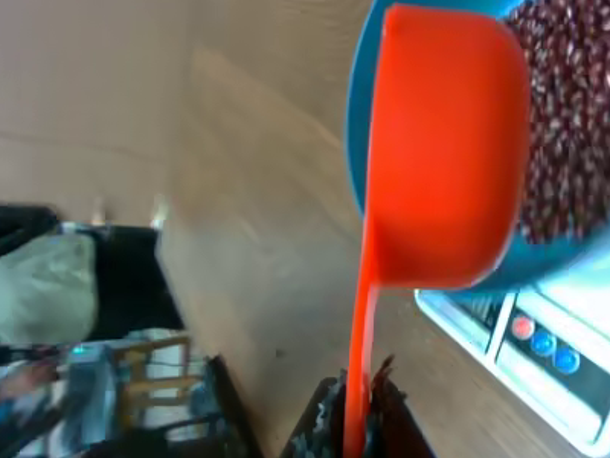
From the viewpoint of this photo, the surface at x=298, y=338 is 513 mm away.
Of the two, the surface at x=532, y=374 and the scoop @ x=443, y=150, the farther is the surface at x=532, y=374.
Ranking the surface at x=223, y=284 and the surface at x=5, y=234 by depth, the farther comes out as the surface at x=223, y=284.
Seen from the camera, the surface at x=484, y=283 lies at a depth of 193 mm.
